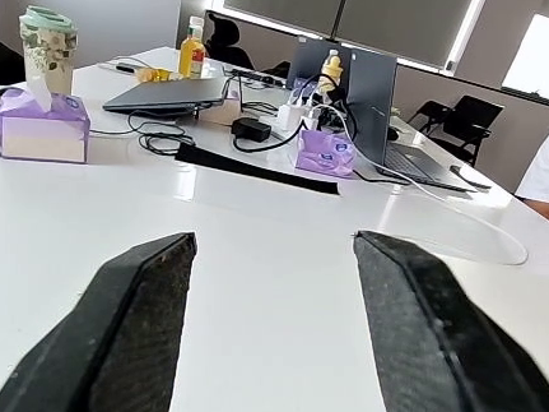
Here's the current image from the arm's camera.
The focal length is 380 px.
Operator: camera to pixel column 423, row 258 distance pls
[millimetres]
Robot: 76 mm.
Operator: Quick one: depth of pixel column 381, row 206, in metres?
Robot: 0.675 m.
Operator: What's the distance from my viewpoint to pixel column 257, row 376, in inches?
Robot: 10.9 in.
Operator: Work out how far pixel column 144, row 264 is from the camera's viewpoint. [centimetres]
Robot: 7.4 cm.
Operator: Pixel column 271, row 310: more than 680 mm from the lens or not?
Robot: No.
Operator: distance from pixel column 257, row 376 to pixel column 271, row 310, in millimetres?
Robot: 77 mm.
